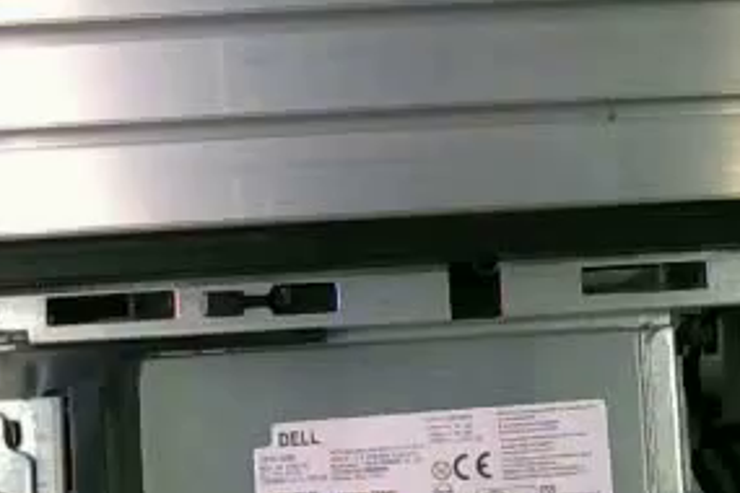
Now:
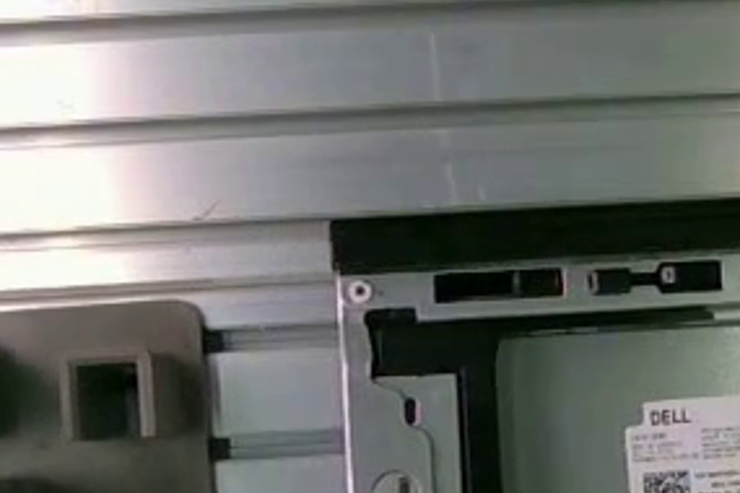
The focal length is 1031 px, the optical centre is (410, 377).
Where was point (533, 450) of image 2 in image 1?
[160, 471]
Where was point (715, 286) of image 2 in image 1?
[329, 308]
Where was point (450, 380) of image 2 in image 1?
[55, 403]
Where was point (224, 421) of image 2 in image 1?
hidden
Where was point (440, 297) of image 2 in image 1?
[52, 319]
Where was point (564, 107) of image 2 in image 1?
[351, 118]
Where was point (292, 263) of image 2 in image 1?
hidden
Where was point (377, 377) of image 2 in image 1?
out of view
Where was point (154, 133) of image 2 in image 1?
out of view
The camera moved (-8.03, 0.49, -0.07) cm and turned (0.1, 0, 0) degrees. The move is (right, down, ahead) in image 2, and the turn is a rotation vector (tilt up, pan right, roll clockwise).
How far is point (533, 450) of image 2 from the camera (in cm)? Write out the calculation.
Match in image 1: (160, 471)
Lens distortion: small
Without the rotation = (160, 471) rotated by (-0.1, 0, 0) degrees = (160, 473)
Shift in x = 160 - 533 = -373 px
Pixels from centre = 160 - 410 = -250 px
Depth = (focal length * move right - pixels from centre * move ahead) / shift = (1031 * (-8.03) - (-250) * (-0.07)) / (-373) = (-8278.93 - 17.5) / (-373) = -8296.43 / (-373) = 22.2 cm
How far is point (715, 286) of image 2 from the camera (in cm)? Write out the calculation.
Match in image 1: (329, 308)
Lens distortion: small
Without the rotation = (329, 308) rotated by (-0.1, 0, 0) degrees = (329, 310)
Shift in x = 329 - 715 = -386 px
Pixels from centre = 329 - 410 = -81 px
Depth = (focal length * move right - pixels from centre * move ahead) / shift = (1031 * (-8.03) - (-81) * (-0.07)) / (-386) = (-8278.93 - 5.67) / (-386) = -8284.6 / (-386) = 21.5 cm
